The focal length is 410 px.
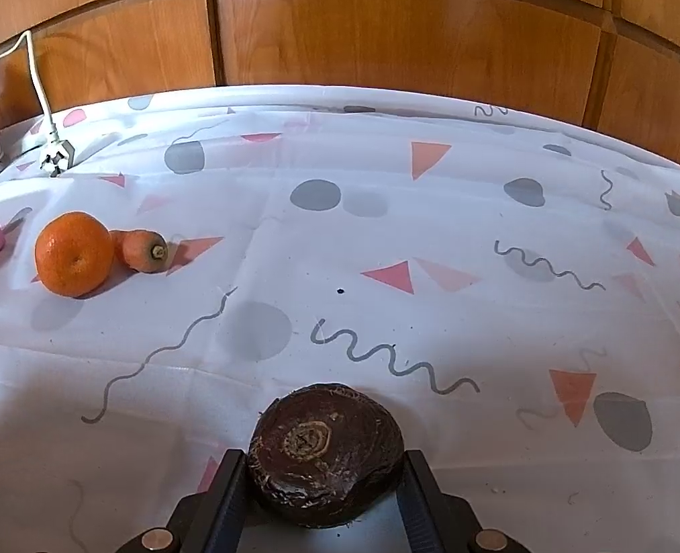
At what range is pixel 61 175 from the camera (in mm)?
263

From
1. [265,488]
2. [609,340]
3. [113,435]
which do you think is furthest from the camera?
[609,340]

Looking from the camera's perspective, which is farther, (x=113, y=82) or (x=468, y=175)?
(x=113, y=82)

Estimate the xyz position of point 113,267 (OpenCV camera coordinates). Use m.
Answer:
(-0.115, -0.008, 0.189)

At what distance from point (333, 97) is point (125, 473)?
1.163ft

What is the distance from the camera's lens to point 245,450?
0.386 feet

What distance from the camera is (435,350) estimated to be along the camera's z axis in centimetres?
15.6

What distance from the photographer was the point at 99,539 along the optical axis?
0.087 metres

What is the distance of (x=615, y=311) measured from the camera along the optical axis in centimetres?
18.0

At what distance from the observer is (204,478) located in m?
0.109

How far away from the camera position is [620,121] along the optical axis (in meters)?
0.351

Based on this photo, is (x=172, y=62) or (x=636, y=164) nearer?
(x=636, y=164)

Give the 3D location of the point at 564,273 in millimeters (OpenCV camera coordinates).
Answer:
(122, -6, 203)

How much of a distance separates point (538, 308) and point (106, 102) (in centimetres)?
43.8

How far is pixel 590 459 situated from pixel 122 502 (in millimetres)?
156

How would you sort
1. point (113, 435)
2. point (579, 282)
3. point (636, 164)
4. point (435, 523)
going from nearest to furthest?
1. point (435, 523)
2. point (113, 435)
3. point (579, 282)
4. point (636, 164)

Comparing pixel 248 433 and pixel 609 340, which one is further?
pixel 609 340

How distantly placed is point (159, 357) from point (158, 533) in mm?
88

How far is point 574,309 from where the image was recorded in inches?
7.08

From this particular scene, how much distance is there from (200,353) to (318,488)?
0.078 m

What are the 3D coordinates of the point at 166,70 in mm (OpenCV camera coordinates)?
(-180, -232, 382)

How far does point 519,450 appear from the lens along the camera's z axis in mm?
120

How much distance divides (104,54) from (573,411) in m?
0.521
